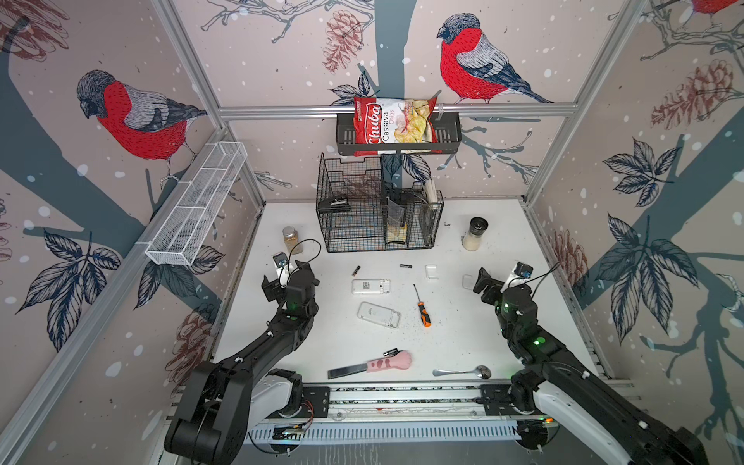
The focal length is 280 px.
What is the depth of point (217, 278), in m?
0.976
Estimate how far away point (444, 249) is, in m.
1.072
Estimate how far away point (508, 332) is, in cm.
65.4
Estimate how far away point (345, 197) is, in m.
0.933
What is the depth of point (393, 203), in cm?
98.2
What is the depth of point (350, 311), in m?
0.913
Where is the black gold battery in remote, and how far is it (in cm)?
(392, 352), 82.2 cm
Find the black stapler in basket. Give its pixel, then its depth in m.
(334, 204), 0.911 m
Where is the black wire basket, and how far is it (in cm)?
(353, 210), 88.7 cm
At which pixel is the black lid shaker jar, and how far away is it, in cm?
(477, 226), 99.2 cm
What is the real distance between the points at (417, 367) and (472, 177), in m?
0.784
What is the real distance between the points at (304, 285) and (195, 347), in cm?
48.0
